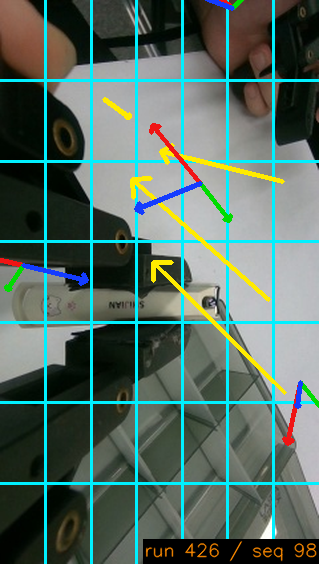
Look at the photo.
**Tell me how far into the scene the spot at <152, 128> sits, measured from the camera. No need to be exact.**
24 centimetres.

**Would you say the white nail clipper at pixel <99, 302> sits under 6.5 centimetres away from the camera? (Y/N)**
N.

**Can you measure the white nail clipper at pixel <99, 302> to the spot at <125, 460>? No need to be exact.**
14 centimetres.

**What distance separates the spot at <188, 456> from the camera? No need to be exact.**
16 centimetres.

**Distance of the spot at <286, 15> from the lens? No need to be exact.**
18 centimetres.

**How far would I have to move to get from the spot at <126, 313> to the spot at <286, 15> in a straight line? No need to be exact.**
22 centimetres.

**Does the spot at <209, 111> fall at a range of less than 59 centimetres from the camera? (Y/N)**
Y.

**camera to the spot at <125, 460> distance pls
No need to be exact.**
18 centimetres.

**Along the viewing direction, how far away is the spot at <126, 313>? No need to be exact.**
10 centimetres.

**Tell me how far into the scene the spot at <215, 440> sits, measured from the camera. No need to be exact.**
19 centimetres.

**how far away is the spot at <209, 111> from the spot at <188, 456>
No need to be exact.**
29 centimetres.

